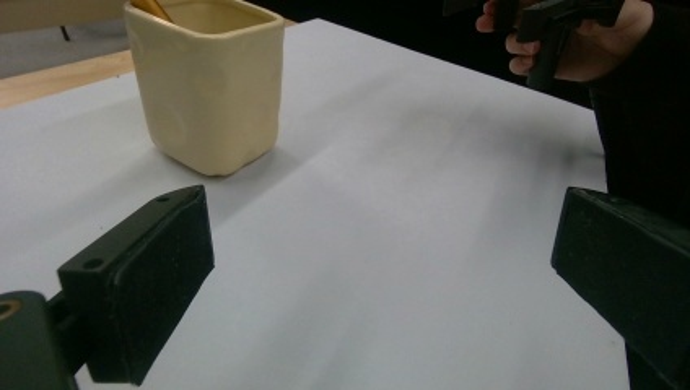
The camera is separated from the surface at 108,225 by two hundred twenty-eight millimetres.
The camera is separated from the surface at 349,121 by three hundred eighty-two millimetres.
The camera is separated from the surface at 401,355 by one hundred ninety-five millimetres.
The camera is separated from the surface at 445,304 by two hundred twenty-five millimetres.
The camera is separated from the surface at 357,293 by two hundred twenty-one millimetres.
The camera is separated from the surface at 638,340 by sixty-six millimetres.
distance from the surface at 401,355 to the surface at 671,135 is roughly three hundred fifty-five millimetres
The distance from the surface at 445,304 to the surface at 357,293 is fifty-seven millimetres.
